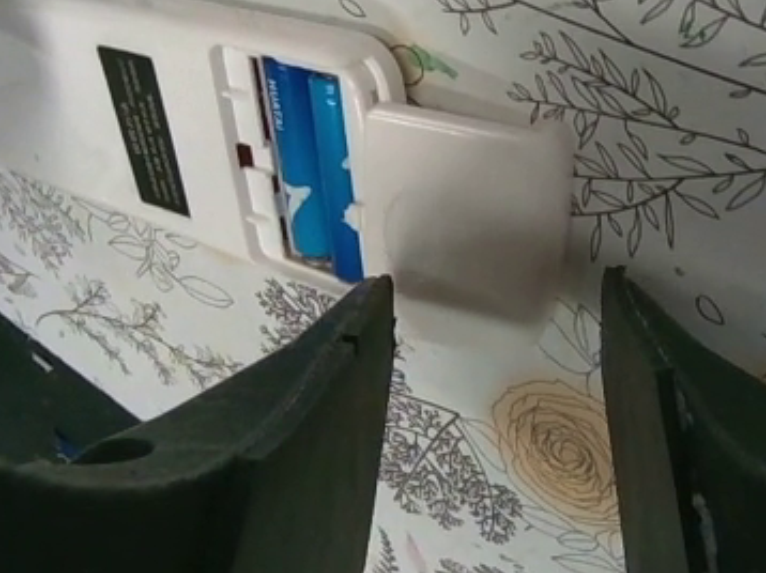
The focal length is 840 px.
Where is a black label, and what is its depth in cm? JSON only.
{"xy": [131, 78], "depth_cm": 16.9}
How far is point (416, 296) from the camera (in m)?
0.158
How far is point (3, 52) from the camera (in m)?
0.191
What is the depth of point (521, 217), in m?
0.144
